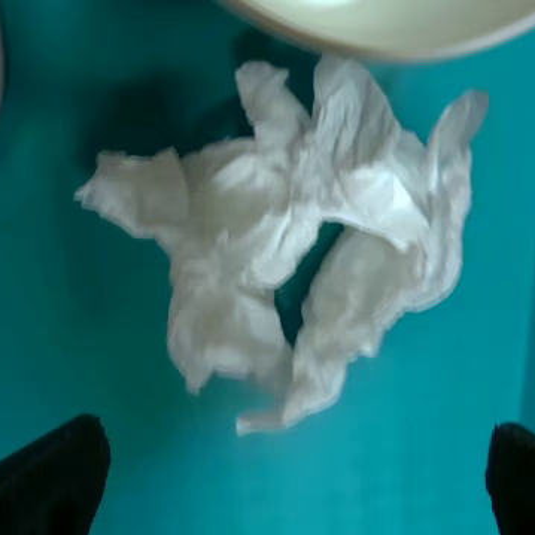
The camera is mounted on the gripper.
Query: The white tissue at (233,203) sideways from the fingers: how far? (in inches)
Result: Left 0.7 in.
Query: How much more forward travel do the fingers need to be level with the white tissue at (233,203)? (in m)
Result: 0.051 m.
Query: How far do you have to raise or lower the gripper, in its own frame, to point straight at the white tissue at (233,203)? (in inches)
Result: Up 1.3 in.
